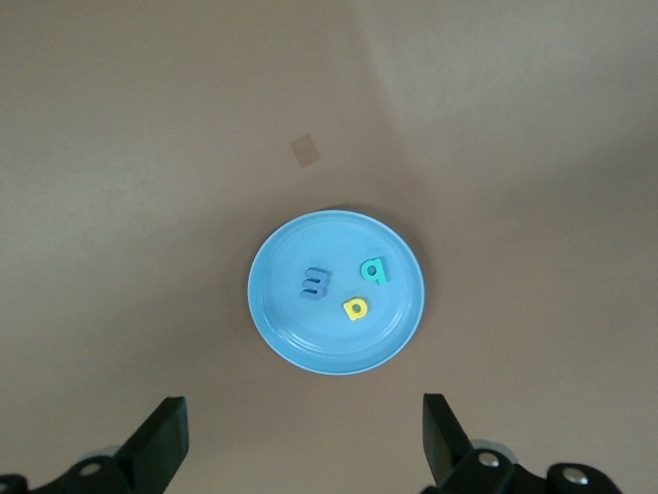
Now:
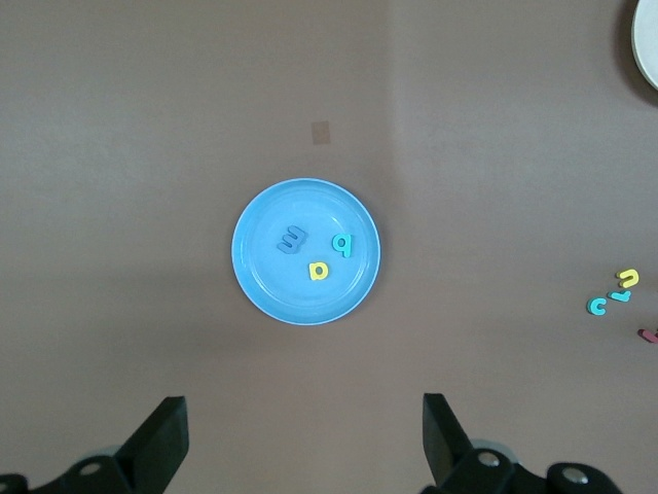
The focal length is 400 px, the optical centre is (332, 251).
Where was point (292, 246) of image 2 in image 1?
[317, 291]
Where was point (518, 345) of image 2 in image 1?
[618, 319]
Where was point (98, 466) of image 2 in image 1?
on the gripper
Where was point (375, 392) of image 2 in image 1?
[460, 412]
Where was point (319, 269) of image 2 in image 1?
[356, 306]
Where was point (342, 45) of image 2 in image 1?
[295, 32]
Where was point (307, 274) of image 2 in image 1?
[345, 315]
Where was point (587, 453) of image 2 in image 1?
out of view
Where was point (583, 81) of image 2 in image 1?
out of view
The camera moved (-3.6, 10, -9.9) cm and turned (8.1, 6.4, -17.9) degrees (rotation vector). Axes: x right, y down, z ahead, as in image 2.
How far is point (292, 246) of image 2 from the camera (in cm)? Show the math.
In image 1: (317, 291)
Lens distortion: small
Without the rotation = (317, 291) rotated by (-8.1, -6.4, 17.9) degrees = (251, 335)
Parallax in y = 335 - 246 = 89 px
Pixels from centre = 335 - 251 = 84 px
Depth = (focal length · move down - pixels from centre · move ahead) / parallax = (400 · 10 - 84 · (-9.9)) / 89 = (4000 - (-831.6)) / 89 = 4831.6 / 89 = 54.3 cm
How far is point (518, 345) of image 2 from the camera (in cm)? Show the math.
In image 1: (618, 319)
Lens distortion: small
Without the rotation = (618, 319) rotated by (-8.1, -6.4, 17.9) degrees = (526, 449)
Parallax in y = 449 - 345 = 104 px
Pixels from centre = 449 - 251 = 198 px
Depth = (focal length · move down - pixels from centre · move ahead) / parallax = (400 · 10 - 198 · (-9.9)) / 104 = (4000 - (-1960.2)) / 104 = 5960.2 / 104 = 57.3 cm
